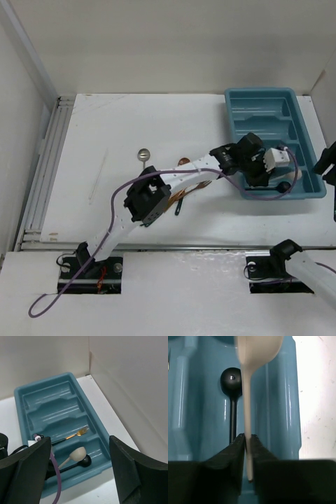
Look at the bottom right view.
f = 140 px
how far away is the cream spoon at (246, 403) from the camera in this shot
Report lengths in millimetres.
~114 mm
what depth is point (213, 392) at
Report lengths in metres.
~0.223 m
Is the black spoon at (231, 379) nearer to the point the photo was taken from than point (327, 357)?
yep
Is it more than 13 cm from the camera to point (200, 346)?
yep
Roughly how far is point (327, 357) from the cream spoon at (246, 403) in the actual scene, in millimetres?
~256 mm
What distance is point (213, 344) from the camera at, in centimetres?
~23.1 cm
